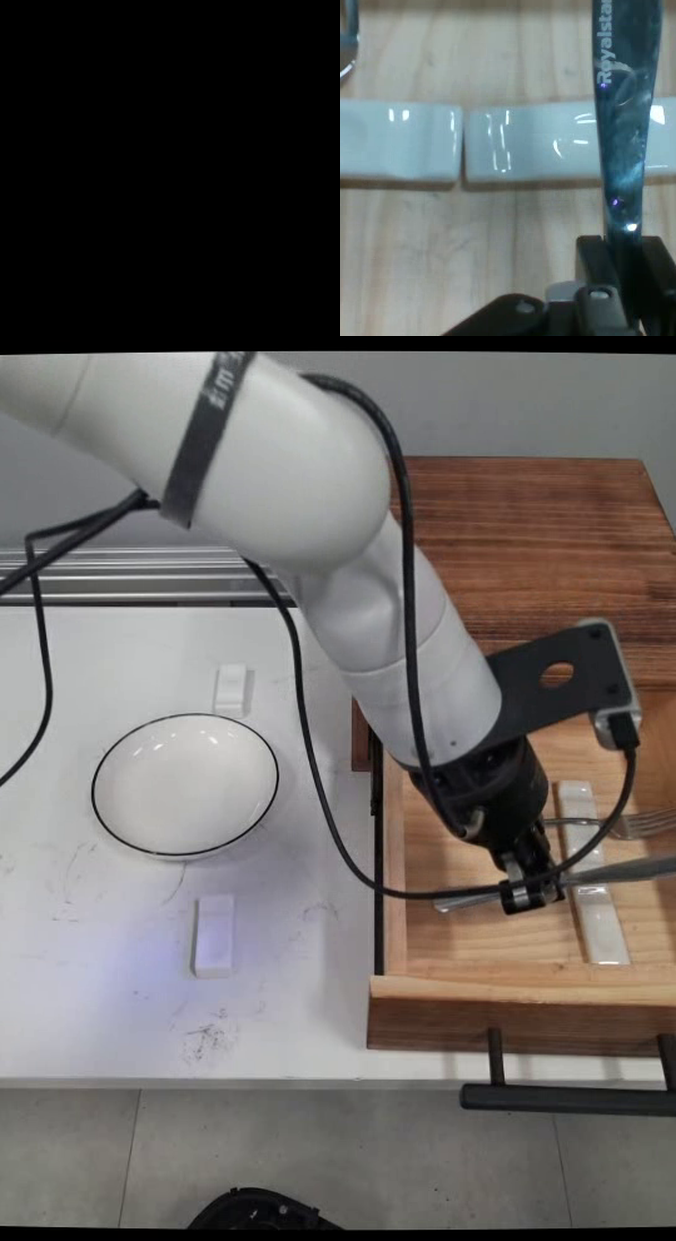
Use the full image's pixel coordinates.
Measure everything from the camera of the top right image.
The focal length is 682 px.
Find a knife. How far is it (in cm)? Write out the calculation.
Pixel: (624, 50)
Opposite edges: (594, 68), (656, 68)
Size in pixels = 656 - 594 = 62 px
True size ~ 1.6 cm
Distance = focal length * true size / size in pixels = 682 * 1.6 / 62 = 17.6 cm
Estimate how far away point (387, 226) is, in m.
0.29
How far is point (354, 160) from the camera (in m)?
0.28
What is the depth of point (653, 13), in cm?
17.5
